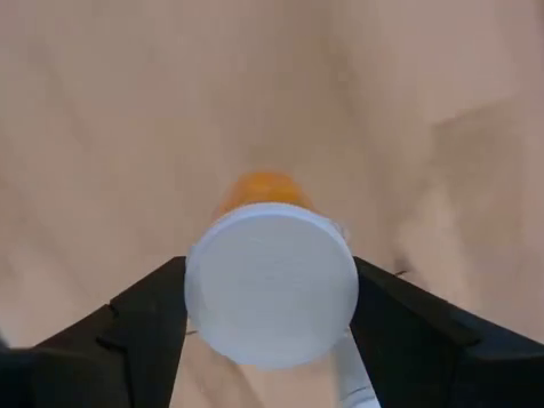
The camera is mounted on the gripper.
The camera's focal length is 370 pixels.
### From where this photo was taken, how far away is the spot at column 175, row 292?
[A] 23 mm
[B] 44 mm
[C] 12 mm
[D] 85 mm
[D]

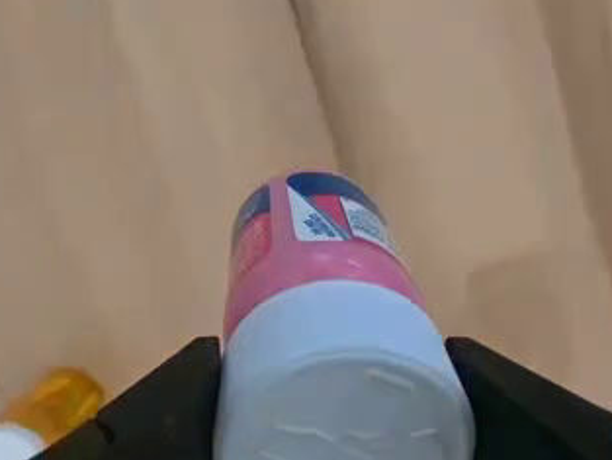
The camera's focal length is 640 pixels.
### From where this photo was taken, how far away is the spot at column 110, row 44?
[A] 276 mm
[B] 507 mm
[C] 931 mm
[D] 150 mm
[A]

